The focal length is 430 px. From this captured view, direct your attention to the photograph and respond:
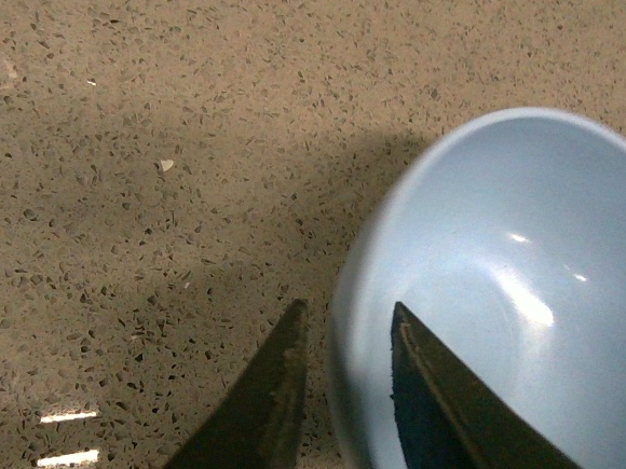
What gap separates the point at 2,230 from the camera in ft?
0.392

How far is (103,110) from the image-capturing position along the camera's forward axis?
13.5 centimetres

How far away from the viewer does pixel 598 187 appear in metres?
0.145

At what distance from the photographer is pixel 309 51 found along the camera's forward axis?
0.550ft

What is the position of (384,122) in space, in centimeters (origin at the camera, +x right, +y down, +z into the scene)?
(2.9, -4.5, 17.4)

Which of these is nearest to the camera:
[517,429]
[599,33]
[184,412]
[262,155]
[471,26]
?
[517,429]

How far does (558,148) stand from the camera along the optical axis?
13.6cm

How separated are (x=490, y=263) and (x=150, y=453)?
0.131m

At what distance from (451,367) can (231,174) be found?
0.098 m

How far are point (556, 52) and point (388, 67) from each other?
104mm

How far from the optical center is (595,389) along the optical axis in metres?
0.157

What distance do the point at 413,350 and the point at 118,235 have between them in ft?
0.314

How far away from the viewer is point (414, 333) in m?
0.084

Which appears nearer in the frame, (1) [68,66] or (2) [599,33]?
(1) [68,66]

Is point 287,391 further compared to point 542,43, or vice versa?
point 542,43

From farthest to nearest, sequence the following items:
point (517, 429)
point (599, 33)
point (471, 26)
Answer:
point (599, 33)
point (471, 26)
point (517, 429)

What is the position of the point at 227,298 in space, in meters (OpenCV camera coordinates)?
(-0.028, 0.021, 0.139)

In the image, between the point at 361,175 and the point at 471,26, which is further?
the point at 471,26

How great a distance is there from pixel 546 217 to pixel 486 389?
0.106m

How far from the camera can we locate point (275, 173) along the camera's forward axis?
0.503ft

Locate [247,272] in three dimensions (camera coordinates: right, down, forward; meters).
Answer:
(-0.022, 0.013, 0.143)

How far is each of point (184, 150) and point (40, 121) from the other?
0.043 m

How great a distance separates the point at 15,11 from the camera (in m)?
0.132
